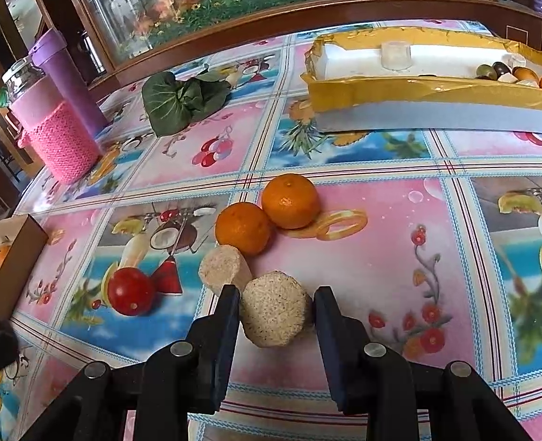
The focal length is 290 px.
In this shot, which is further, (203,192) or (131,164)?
(131,164)

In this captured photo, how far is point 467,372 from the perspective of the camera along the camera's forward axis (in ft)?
0.20

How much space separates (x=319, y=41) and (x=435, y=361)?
347mm

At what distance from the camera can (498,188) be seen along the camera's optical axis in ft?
0.48

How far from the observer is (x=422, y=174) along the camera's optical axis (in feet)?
0.57

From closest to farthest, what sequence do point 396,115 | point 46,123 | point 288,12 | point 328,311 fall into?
point 328,311
point 396,115
point 46,123
point 288,12

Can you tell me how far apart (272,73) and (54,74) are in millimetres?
367

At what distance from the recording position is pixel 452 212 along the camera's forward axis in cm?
14.9

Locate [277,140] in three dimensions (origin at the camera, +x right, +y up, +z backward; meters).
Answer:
(0.005, 0.069, -0.243)

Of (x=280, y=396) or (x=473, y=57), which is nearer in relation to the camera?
(x=280, y=396)

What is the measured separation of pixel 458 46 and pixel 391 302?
345 mm

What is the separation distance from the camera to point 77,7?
0.91 metres

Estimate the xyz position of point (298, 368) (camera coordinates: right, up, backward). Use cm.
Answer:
(1.2, -6.8, -12.1)

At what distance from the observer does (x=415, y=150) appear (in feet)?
0.63

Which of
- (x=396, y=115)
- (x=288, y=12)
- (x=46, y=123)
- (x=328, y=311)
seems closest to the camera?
(x=328, y=311)

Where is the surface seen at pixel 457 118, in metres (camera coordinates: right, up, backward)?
(0.144, 0.078, -0.182)

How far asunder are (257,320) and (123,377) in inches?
2.25

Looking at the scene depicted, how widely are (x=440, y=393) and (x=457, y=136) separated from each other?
0.651 feet

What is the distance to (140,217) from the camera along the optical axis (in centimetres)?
22.9

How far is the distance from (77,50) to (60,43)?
49.31 inches

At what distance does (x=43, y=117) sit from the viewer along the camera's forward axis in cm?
26.0

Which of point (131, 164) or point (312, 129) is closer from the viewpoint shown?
point (312, 129)

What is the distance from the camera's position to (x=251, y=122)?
0.28 m
